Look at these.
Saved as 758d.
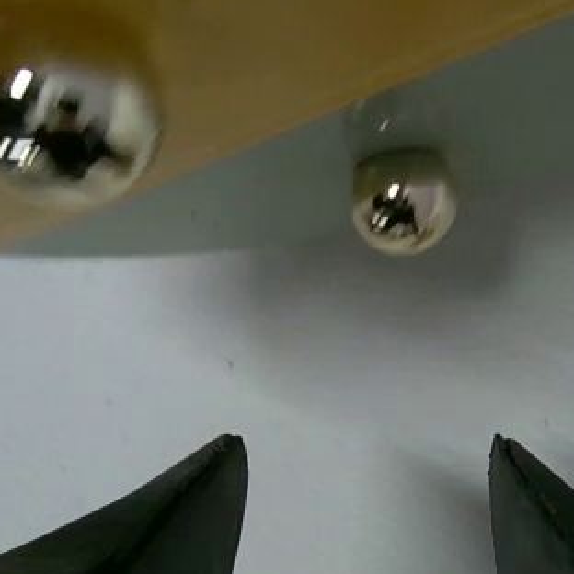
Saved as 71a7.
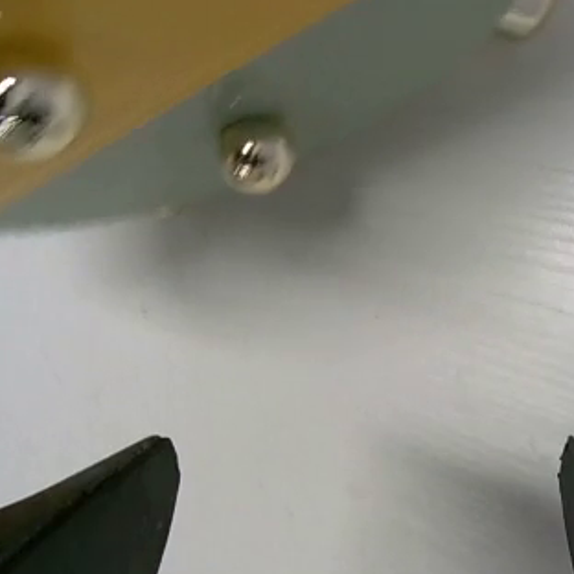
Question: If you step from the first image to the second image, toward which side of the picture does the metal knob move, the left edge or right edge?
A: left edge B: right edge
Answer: A

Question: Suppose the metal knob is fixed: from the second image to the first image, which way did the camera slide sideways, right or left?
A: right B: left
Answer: B

